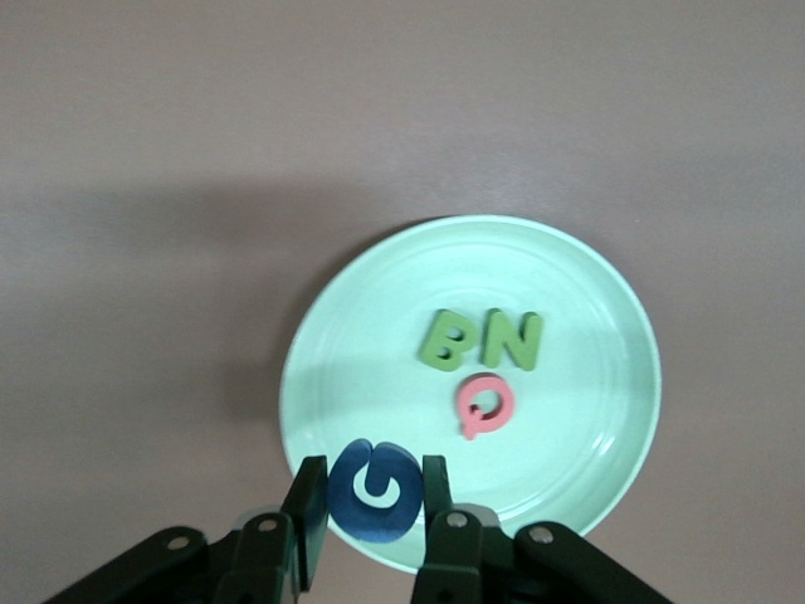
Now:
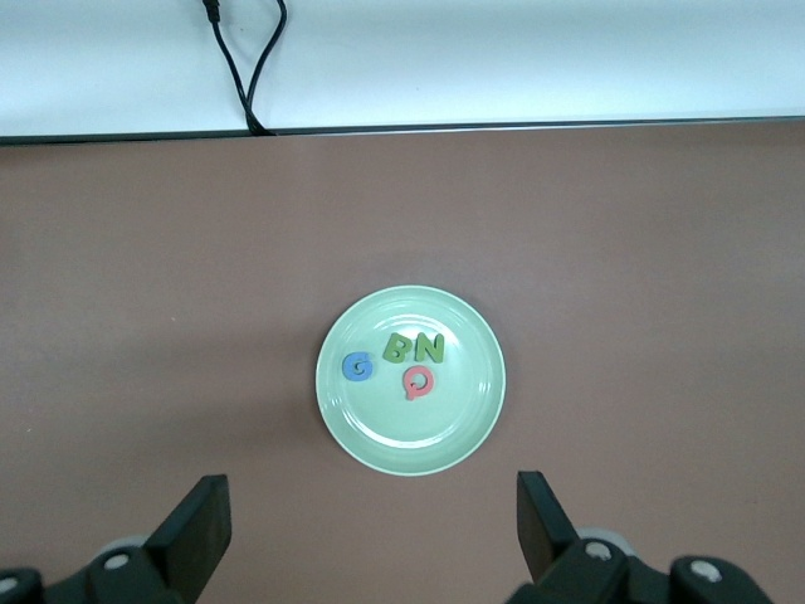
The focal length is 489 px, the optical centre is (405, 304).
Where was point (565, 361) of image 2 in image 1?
[755, 372]
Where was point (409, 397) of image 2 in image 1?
[465, 432]
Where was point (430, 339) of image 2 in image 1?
[515, 323]
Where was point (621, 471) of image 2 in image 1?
out of view
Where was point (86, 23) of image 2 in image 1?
out of view
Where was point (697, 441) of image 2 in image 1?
out of view
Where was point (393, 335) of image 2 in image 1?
[441, 312]
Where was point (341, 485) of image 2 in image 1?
[330, 572]
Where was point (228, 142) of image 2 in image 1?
out of view
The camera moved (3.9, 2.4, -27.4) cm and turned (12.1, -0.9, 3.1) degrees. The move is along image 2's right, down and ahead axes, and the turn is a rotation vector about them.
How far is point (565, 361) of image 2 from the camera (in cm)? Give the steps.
In image 1: (755, 372)
Lens distortion: small
Without the rotation = (755, 372) rotated by (-12.1, 0.9, -3.1) degrees = (791, 463)
Parallax in x = 791 - 565 = 226 px
Pixels from centre = 791 - 405 = 386 px
Depth = (focal length * move right - pixels from centre * move ahead) / parallax = (489 * 3.9 - 386 * (-27.4)) / 226 = (1907.1 - (-10576.4)) / 226 = 12483.5 / 226 = 55.2 cm
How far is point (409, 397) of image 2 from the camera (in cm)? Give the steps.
In image 1: (465, 432)
Lens distortion: small
Without the rotation = (465, 432) rotated by (-12.1, 0.9, -3.1) degrees = (489, 547)
Parallax in y = 547 - 397 = 150 px
Pixels from centre = 547 - 304 = 243 px
Depth = (focal length * move down - pixels from centre * move ahead) / parallax = (489 * 2.4 - 243 * (-27.4)) / 150 = (1173.6 - (-6658.2)) / 150 = 7831.8 / 150 = 52.2 cm
